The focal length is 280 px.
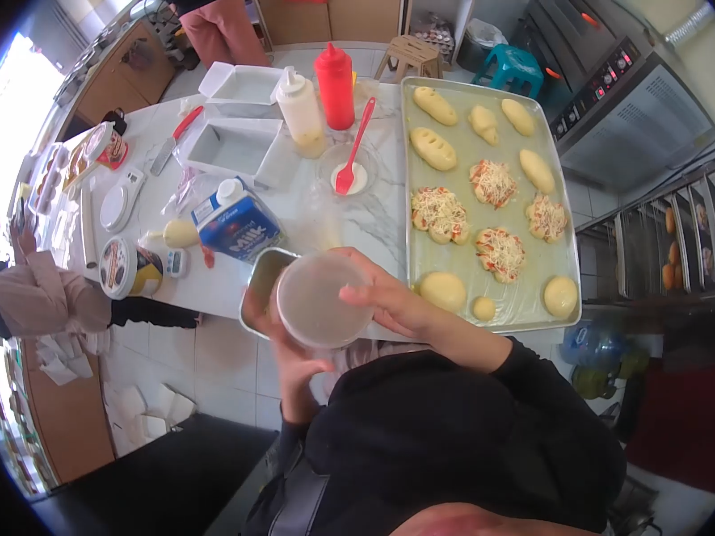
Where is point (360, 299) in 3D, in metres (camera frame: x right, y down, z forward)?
(0.003, 0.027, 0.235)

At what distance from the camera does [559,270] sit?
48.9cm

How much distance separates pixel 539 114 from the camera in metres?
0.53

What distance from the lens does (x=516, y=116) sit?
0.52m

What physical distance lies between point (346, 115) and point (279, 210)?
0.25m

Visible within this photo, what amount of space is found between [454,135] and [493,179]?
0.15m

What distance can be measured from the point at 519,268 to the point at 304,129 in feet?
1.59

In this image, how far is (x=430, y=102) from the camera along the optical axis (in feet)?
1.69

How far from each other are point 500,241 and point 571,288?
0.21 m

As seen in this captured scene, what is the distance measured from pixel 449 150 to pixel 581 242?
51.43 inches

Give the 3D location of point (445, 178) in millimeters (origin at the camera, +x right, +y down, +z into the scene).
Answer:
(185, -189, 538)

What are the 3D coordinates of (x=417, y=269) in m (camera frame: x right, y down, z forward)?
(0.115, 0.002, 0.518)

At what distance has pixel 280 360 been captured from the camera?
0.30 meters

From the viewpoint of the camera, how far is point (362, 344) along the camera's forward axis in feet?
1.79

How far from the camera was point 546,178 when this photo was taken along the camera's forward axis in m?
0.50

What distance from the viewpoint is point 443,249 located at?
0.51m

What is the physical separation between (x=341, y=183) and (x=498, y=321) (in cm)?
40.8

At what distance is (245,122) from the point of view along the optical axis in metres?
0.49
